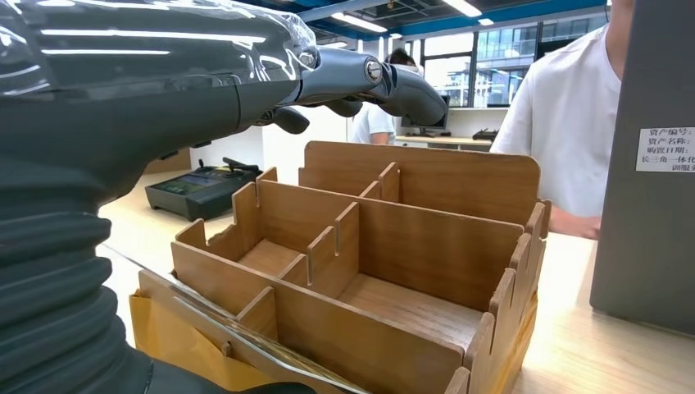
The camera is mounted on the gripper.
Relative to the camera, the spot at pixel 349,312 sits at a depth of 133 millimetres.
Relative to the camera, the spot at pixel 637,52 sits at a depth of 189 millimetres.
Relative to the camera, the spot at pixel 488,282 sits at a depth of 171 millimetres.
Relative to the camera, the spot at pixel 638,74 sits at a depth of 192 millimetres.
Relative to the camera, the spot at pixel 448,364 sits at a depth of 114 millimetres.
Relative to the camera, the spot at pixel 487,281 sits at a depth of 171 millimetres.
